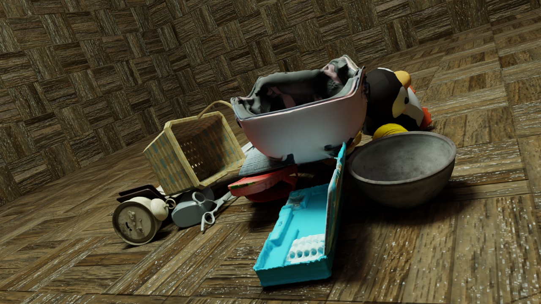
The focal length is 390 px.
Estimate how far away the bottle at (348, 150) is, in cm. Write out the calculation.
Opposite edges: (323, 163), (362, 133)
Physical size: about 10.6 cm
Apparent size = sqrt((362 - 323)^2 + (163 - 133)^2) = 49 px
Distance = focal length * physical size / apparent size = 390 * 10.6 / 49 = 84.4 cm
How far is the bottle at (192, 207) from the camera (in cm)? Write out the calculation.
Opposite edges: (209, 187), (177, 226)
Physical size: about 10.8 cm
Apparent size = sqrt((209 - 177)^2 + (226 - 187)^2) = 50 px
Distance = focal length * physical size / apparent size = 390 * 10.8 / 50 = 84.2 cm
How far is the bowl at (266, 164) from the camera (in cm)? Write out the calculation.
Opposite edges: (239, 171), (295, 163)
Physical size: about 11.3 cm
Apparent size = sqrt((295 - 239)^2 + (171 - 163)^2) = 57 px
Distance = focal length * physical size / apparent size = 390 * 11.3 / 57 = 77.3 cm
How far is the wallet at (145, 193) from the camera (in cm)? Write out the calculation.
Opposite edges: (119, 192), (168, 215)
Physical size: about 11.6 cm
Apparent size = sqrt((168 - 119)^2 + (215 - 192)^2) = 54 px
Distance = focal length * physical size / apparent size = 390 * 11.6 / 54 = 83.8 cm
